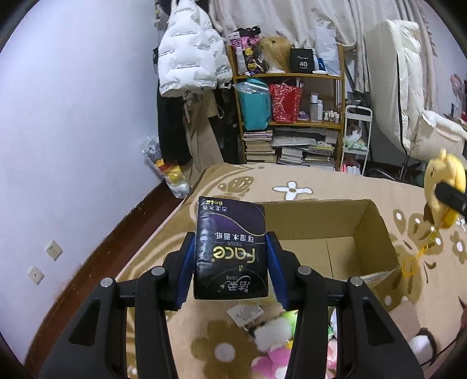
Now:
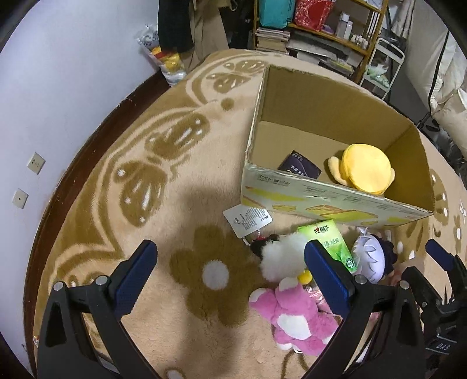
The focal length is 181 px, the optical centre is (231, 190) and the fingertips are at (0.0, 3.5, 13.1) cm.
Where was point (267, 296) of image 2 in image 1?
[264, 359]
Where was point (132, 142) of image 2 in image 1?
[151, 259]
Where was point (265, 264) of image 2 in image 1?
[258, 341]
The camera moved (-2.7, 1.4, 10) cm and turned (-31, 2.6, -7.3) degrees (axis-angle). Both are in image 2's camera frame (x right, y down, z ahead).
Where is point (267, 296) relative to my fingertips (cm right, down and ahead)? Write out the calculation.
In image 1: (264, 359)
Lens distortion: too large to triangulate
Depth by eye ≈ 16.1 cm
Right of the camera ≈ 3.8 cm
Down from the camera ≈ 11.0 cm
Offset = (right, down, depth) - fingertips = (3.8, 11.0, 16.1) - (0.0, 3.5, 13.1) = (3.8, 7.5, 3.0) cm
Between the fingers? no
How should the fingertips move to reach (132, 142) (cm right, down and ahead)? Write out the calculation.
In image 1: (151, 259)
Lens distortion: too large to triangulate
Depth by eye ≈ 28.7 cm
Right of the camera ≈ -18.2 cm
Down from the camera ≈ -8.8 cm
Offset = (right, down, depth) - fingertips = (-18.2, -8.8, 28.7) - (0.0, 3.5, 13.1) = (-18.2, -12.3, 15.6) cm
Between the fingers? no
